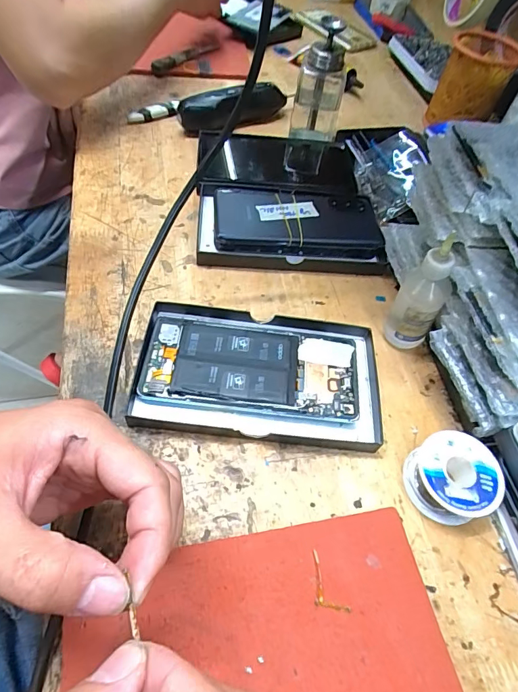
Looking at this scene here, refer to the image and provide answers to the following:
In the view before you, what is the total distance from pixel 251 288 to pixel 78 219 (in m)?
0.181

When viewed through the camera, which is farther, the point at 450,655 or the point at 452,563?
the point at 452,563

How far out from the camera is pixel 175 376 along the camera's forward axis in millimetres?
305

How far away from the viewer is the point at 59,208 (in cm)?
63.6

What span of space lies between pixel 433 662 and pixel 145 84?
0.625 metres

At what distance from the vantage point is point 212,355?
31.5 cm

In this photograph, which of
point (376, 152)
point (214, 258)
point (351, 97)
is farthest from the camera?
point (351, 97)

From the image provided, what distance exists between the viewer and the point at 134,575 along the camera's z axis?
0.157 metres

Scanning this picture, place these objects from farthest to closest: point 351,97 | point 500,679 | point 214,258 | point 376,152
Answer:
point 351,97 → point 376,152 → point 214,258 → point 500,679

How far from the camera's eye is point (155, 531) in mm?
166

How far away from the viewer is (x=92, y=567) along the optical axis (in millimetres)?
149

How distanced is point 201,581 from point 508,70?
572 mm

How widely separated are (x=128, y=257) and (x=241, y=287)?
0.346 feet

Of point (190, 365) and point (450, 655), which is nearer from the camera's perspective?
point (450, 655)

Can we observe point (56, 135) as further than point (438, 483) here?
Yes

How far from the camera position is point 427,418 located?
320 mm

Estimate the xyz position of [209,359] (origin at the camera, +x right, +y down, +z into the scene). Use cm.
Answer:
(-3.7, 1.0, 31.4)

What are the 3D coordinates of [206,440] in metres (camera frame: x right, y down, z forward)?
(-0.037, 0.066, 0.293)

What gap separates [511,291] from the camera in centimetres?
26.5

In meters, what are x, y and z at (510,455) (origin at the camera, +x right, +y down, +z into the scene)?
(0.160, 0.070, 0.267)

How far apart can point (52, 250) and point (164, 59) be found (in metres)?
0.322

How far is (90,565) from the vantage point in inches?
5.88

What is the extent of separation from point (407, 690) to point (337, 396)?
169 millimetres
